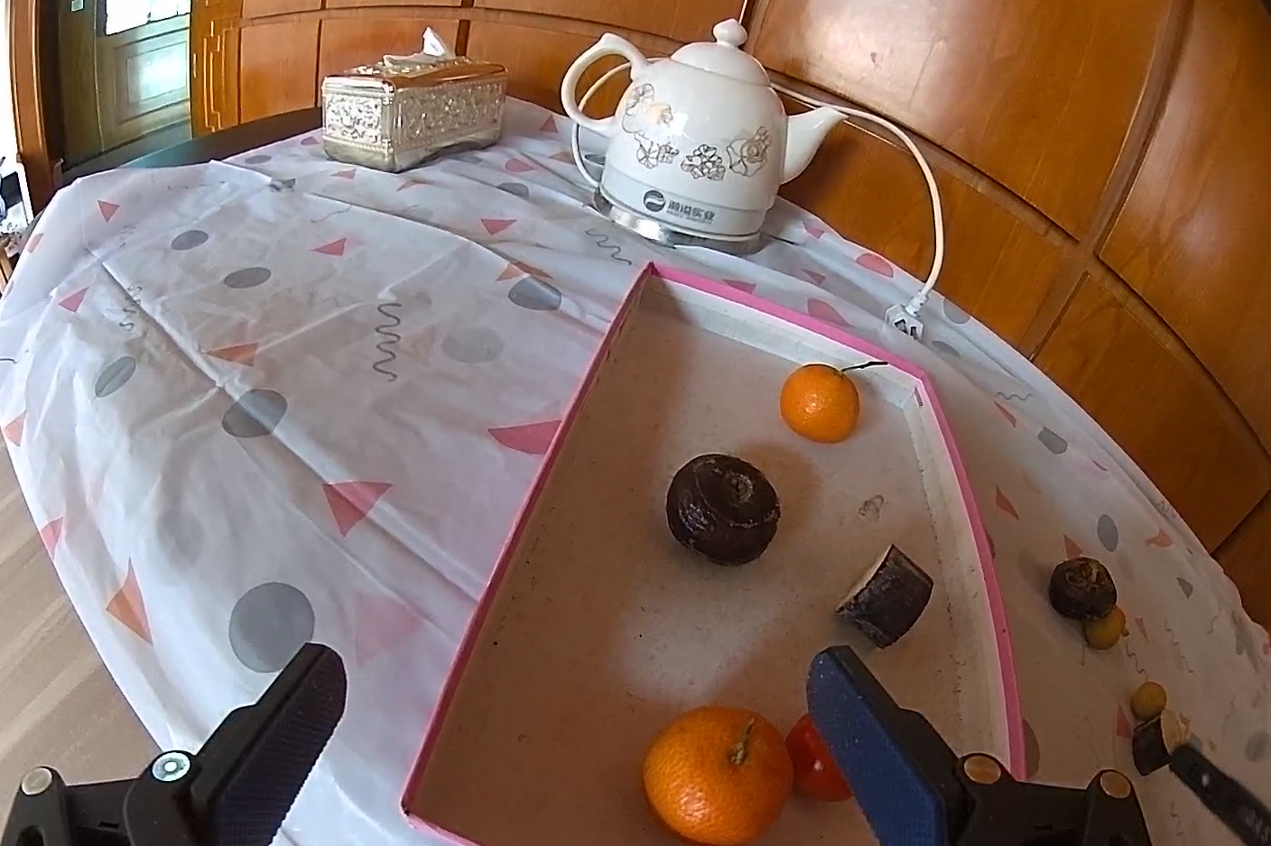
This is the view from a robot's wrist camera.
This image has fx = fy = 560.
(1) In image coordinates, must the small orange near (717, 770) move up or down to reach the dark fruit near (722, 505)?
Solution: up
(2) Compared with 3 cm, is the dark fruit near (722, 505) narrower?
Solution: no
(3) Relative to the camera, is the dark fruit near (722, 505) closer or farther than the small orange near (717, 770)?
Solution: farther
